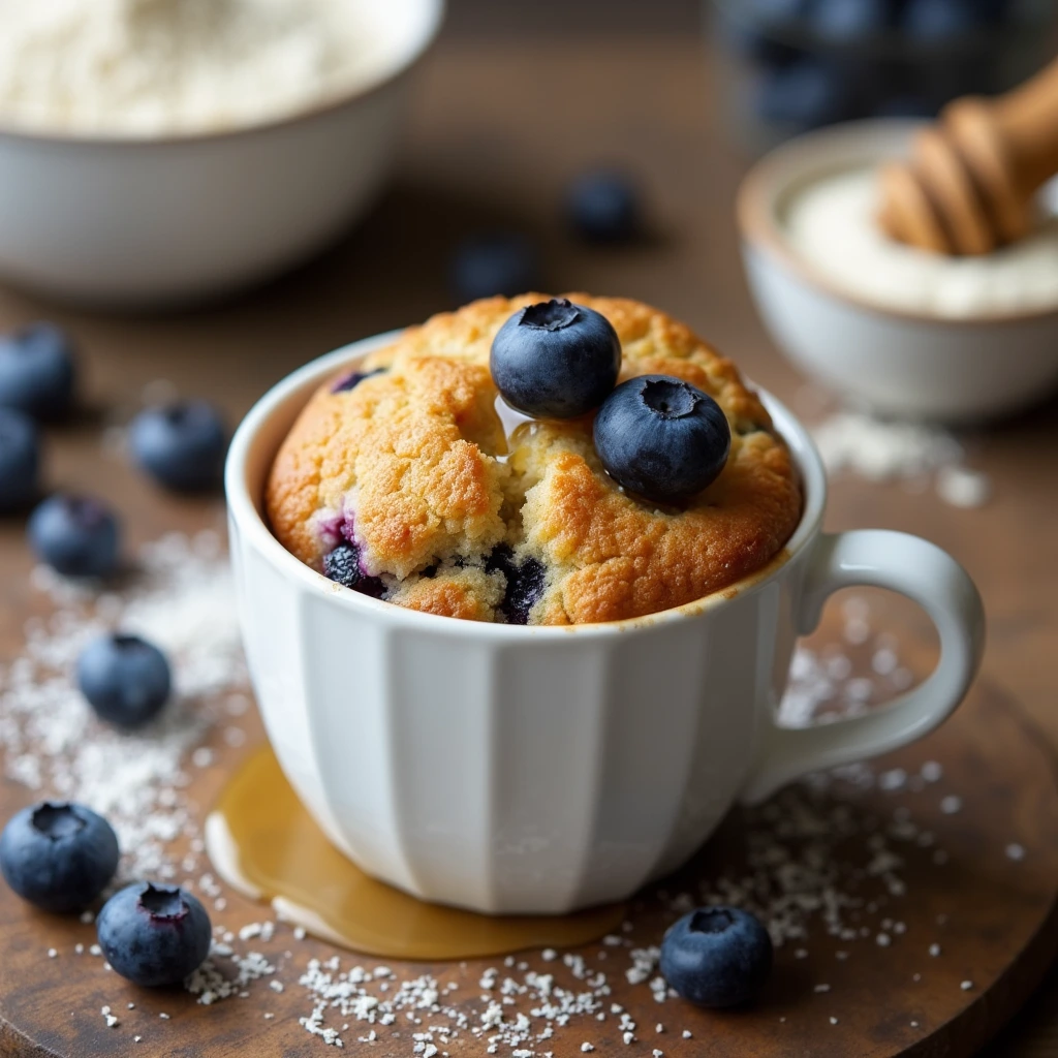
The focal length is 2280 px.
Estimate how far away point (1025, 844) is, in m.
0.355
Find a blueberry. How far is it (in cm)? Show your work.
Location: (661, 437)
Edges: (599, 412), (724, 463)
Apparent size = √((724 - 599)² + (463 - 412)²) = 135 px
Actual size ≈ 1.8 cm
Distance from the camera = focal length × actual size / apparent size = 2280 × 1.8 / 135 = 30.4 cm
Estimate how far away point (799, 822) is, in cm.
35.8
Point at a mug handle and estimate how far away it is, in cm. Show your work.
Location: (908, 709)
Edges: (755, 802), (935, 546)
Apparent size = √((935 - 755)² + (802 - 546)²) = 313 px
Actual size ≈ 4.5 cm
Distance from the camera = focal length × actual size / apparent size = 2280 × 4.5 / 313 = 32.8 cm
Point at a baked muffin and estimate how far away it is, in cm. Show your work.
Location: (520, 485)
Edges: (274, 468), (799, 497)
Apparent size = √((799 - 274)² + (497 - 468)²) = 526 px
Actual size ≈ 7.3 cm
Distance from the camera = focal length × actual size / apparent size = 2280 × 7.3 / 526 = 31.6 cm
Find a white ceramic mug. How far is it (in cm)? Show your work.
Location: (555, 701)
Edges: (263, 706), (962, 695)
Apparent size = √((962 - 263)² + (706 - 695)²) = 699 px
Actual size ≈ 9.8 cm
Distance from the camera = focal length × actual size / apparent size = 2280 × 9.8 / 699 = 32.0 cm
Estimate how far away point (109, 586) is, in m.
0.421
